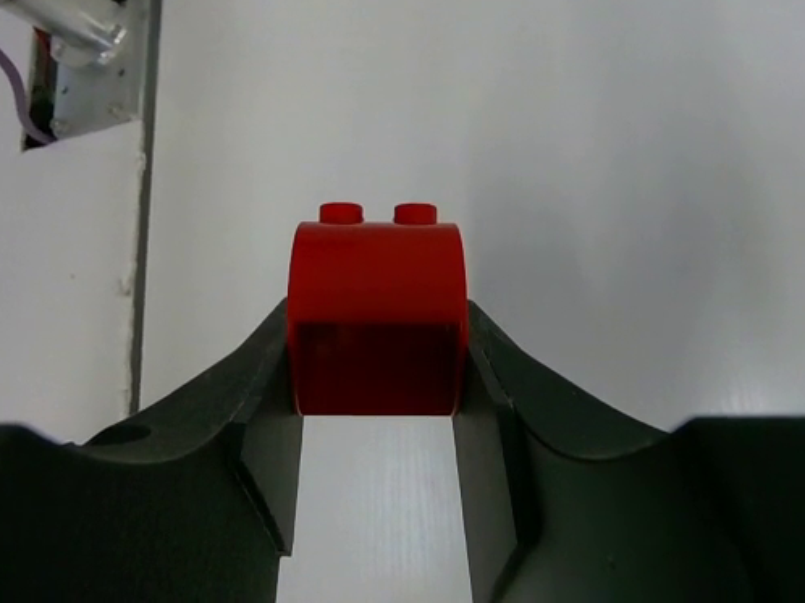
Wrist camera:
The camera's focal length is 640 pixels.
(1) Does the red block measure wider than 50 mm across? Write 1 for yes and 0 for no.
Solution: 0
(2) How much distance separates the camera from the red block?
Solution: 113 mm.
